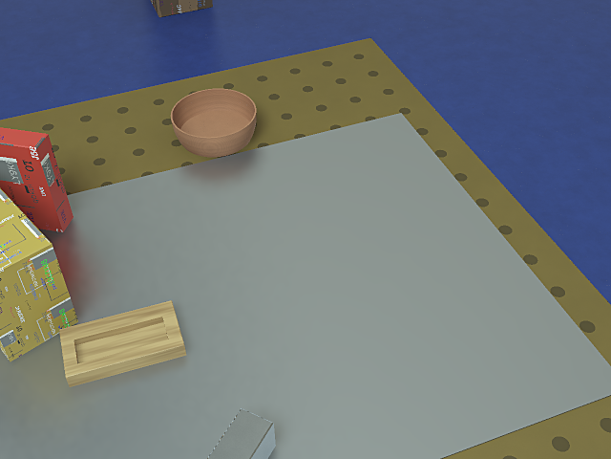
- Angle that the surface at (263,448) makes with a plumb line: 1°
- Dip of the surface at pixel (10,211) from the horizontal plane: 0°
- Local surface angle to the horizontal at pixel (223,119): 0°
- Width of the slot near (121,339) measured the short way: 24 mm
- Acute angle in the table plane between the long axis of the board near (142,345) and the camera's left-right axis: 19°
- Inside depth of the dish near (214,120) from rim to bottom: 24 mm
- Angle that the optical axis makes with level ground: 43°
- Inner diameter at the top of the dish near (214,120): 82 mm
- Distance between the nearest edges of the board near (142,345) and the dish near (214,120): 192 mm
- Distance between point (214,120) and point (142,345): 293 mm
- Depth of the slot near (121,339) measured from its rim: 7 mm
